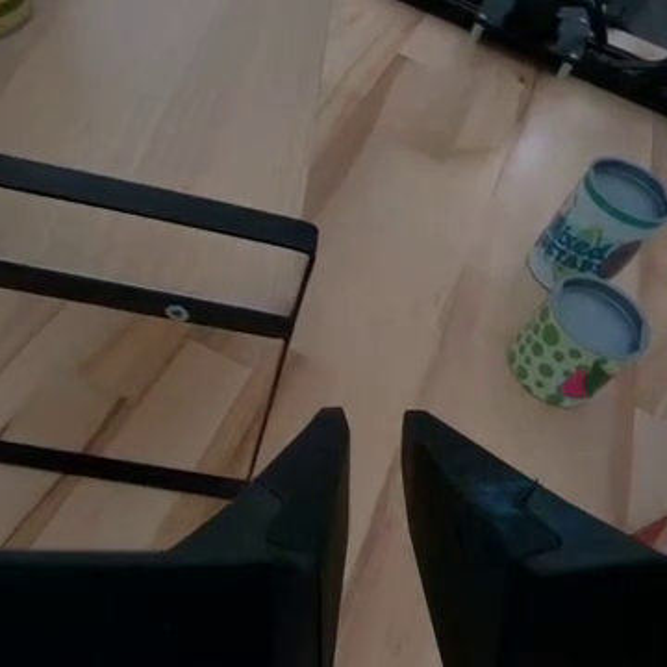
Operator: right of the claw: the silvery-topped can at pixel column 616, row 210?
Robot: Yes.
Operator: Robot self-check: advance 30 inches in gripper direction; still short of the silvery-topped can at pixel column 616, row 210?
Robot: No.
